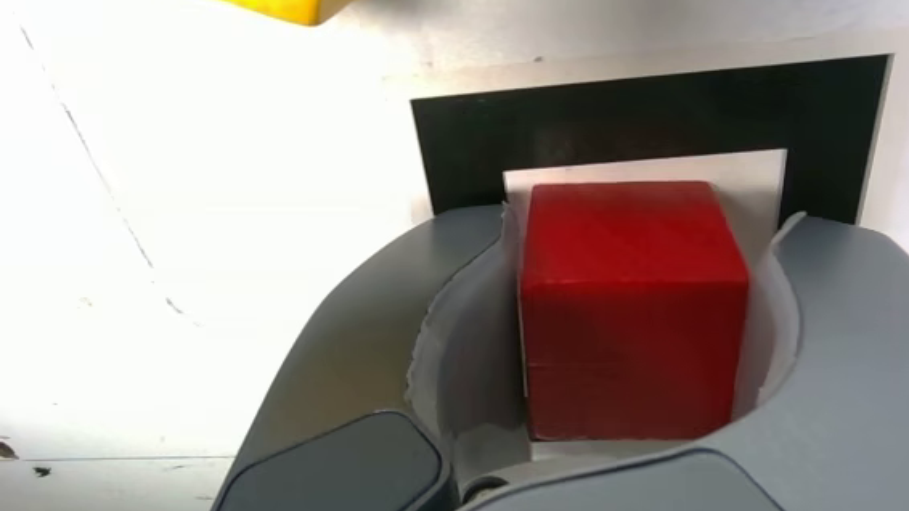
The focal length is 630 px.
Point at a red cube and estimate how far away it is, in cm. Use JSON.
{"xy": [633, 272], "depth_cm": 11.1}
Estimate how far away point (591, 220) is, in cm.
12.6
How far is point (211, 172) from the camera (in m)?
0.147
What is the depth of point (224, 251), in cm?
15.9
